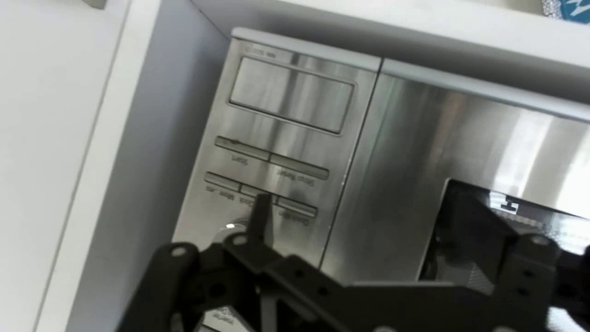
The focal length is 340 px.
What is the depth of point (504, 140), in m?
0.169
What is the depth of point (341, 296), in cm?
8.1
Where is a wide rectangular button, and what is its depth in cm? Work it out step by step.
Position in the image: (300, 166)
Edges: (270, 157), (327, 175)
Span in the image = √((327 − 270)² + (175 − 157)²) = 60 px
Actual span ≈ 3.3 cm
Depth = focal length × actual span ÷ span in the image = 340 × 3.3 ÷ 60 = 18.7 cm
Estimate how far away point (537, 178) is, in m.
0.166
